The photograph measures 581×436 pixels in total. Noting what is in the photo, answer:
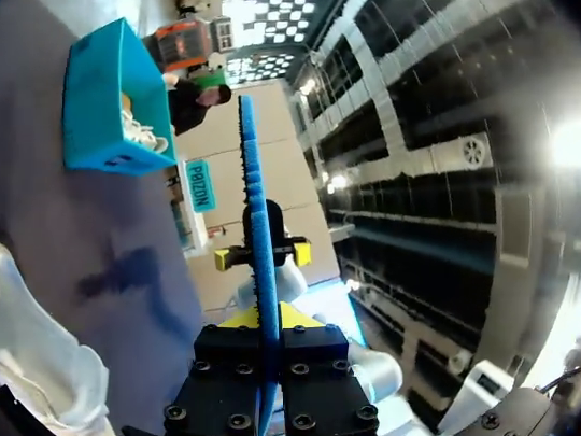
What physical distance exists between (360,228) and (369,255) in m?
0.88

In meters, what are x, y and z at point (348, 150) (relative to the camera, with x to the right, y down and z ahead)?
(1.789, -2.066, 6.628)

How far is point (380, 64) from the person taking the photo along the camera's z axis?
4.30 meters

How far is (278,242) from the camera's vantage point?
366 mm

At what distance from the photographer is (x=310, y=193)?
7.889 ft

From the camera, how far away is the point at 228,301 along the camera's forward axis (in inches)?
81.73

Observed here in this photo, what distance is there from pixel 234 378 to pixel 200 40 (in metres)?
3.76

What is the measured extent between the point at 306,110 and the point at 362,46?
3.35 meters

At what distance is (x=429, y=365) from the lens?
14.868 feet

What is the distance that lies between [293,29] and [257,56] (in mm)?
1519

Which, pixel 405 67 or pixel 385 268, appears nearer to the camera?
pixel 405 67

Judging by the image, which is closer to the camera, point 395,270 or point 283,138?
point 283,138

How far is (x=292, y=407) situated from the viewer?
49mm

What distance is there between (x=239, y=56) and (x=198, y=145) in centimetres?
578.9

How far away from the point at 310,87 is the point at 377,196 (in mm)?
4555

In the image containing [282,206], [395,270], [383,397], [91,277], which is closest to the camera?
[91,277]

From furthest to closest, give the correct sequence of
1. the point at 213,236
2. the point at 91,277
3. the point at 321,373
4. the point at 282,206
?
1. the point at 282,206
2. the point at 213,236
3. the point at 91,277
4. the point at 321,373

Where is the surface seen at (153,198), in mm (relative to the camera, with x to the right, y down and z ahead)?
(-479, -68, 693)

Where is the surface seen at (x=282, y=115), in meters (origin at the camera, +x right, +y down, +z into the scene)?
(-0.078, -1.175, 2.434)

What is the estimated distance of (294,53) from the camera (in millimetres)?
6343

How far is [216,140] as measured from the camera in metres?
2.27

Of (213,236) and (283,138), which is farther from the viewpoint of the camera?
(283,138)

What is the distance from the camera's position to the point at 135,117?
56.0 centimetres
